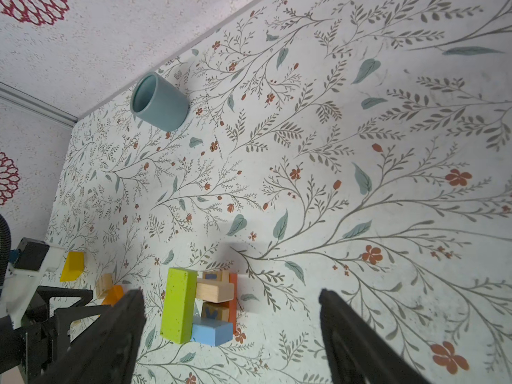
- Say the move that gets the fingers lined up with the green block seen at (178,305). Answer in cm. A rough figure will do.
- Just 5 cm to the left and 12 cm down.
- What is the forward (approach-axis) distance from the jaw tips to the green block seen at (178,305) in cm? A rough figure will do.
- 8 cm more.
